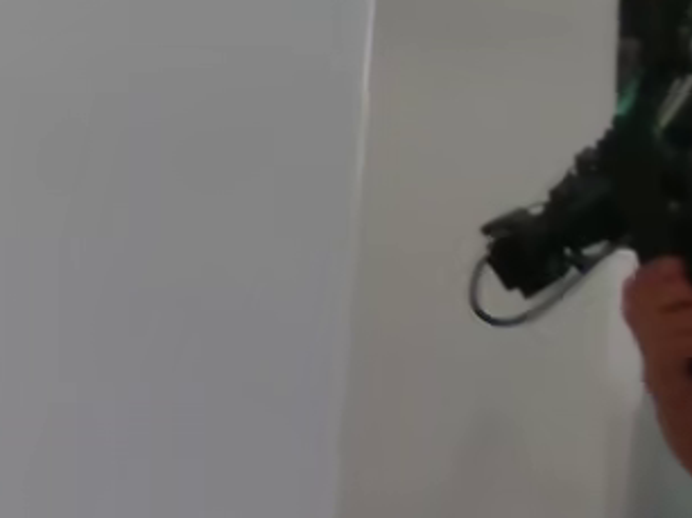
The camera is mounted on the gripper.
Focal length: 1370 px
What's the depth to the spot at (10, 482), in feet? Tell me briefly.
The spot at (10, 482) sits about 2.6 feet away.
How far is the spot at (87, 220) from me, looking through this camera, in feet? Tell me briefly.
It's 2.7 feet away.
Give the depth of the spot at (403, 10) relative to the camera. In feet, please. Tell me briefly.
The camera is 5.3 feet from the spot at (403, 10).
